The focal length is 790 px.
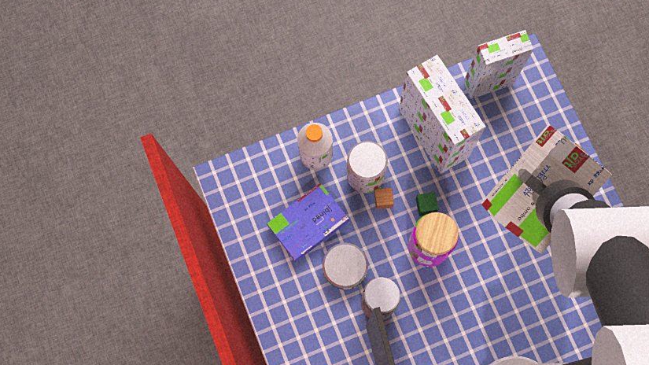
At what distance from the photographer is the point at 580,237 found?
0.925 m

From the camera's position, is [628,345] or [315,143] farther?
[315,143]

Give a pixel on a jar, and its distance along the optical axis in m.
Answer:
(433, 239), 1.370 m

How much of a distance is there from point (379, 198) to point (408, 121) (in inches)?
6.72

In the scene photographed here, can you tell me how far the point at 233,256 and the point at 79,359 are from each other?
34.06 inches

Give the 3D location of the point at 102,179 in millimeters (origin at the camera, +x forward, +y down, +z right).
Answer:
(2262, -8, -634)

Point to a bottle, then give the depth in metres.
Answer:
(315, 145), 1.439 metres

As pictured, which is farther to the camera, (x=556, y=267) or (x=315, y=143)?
(x=315, y=143)

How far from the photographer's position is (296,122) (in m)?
2.292

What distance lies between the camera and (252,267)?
4.935 feet

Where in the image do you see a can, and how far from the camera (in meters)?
[344, 266], 1.466 meters

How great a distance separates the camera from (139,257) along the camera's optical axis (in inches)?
86.82

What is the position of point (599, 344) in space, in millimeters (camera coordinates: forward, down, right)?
(777, 159, 269)

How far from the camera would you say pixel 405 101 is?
1496 mm

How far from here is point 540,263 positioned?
4.905ft

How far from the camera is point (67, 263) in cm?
220.6

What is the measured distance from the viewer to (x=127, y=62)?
234.9 centimetres

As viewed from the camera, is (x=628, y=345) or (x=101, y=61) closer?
(x=628, y=345)

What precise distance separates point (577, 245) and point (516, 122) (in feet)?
2.211

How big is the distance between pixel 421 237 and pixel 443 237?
0.038 metres
